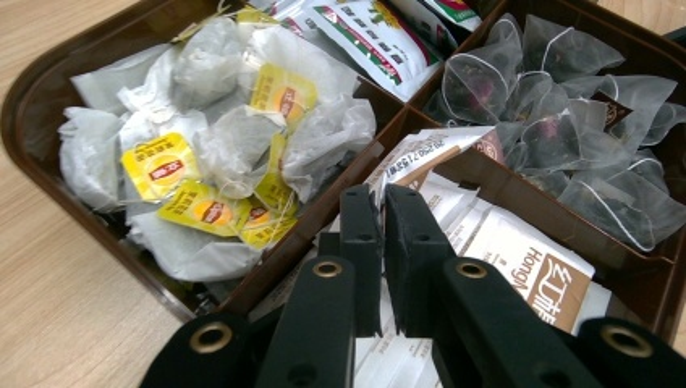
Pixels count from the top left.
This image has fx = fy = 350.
Identify whichever of the white sachets seen at column 516, row 259 and the point at column 549, row 188 lies farther from the camera. Use a full sentence.
Of the two, the white sachets seen at column 516, row 259 and the point at column 549, row 188, the farther is the point at column 549, row 188.

Next: the point at column 207, row 62 or the point at column 482, row 97, which is closer to the camera? Use a full sentence.
The point at column 207, row 62 and the point at column 482, row 97 differ in depth, and the closer of them is the point at column 207, row 62.

Find the depth of the point at column 583, row 109. Use a full sentence.
The point at column 583, row 109 has a depth from the camera of 172 millimetres.

Report the depth value at the point at column 450, row 238. Use a full sentence.
The camera sees the point at column 450, row 238 at a depth of 161 millimetres.

What's the depth to the point at column 612, row 130? Use a full sentence.
The z-distance from the camera to the point at column 612, row 130 is 179 millimetres.

Depth estimate for the point at column 78, row 102, please. Use a full sentence.
The z-distance from the camera to the point at column 78, row 102 is 160 millimetres.

